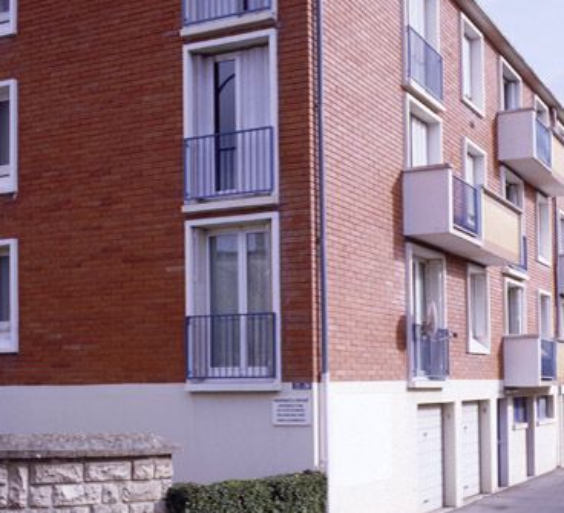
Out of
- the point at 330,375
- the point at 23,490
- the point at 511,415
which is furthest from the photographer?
the point at 511,415

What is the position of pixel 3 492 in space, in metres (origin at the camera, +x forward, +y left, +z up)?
(12.58, 2.92, -2.48)

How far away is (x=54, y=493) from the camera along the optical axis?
1268 cm

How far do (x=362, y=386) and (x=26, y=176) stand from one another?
6.24 meters

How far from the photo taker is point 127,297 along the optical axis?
17.4 metres

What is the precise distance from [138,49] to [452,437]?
9613 mm

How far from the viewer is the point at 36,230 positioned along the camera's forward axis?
18.5 m

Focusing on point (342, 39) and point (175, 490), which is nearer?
point (175, 490)

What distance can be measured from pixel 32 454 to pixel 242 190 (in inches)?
217

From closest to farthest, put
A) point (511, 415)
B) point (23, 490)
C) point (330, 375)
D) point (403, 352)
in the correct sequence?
point (23, 490) < point (330, 375) < point (403, 352) < point (511, 415)

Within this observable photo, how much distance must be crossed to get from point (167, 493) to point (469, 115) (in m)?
13.2

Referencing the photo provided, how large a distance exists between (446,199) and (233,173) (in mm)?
4091

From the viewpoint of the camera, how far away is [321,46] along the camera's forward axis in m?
16.5

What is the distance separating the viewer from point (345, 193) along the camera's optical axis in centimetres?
1716

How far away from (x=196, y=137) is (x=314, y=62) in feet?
6.81

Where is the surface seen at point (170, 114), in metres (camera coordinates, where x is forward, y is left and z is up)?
(17.24, 1.64, 2.10)

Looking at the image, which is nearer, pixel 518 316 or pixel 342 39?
pixel 342 39

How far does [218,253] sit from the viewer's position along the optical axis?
1716 centimetres

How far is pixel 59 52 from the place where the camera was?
60.2 ft

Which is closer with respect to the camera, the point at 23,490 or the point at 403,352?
the point at 23,490

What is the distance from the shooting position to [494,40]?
26.0 m

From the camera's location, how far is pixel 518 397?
2765cm

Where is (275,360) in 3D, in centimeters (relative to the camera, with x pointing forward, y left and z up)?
(1611, 9, -142)
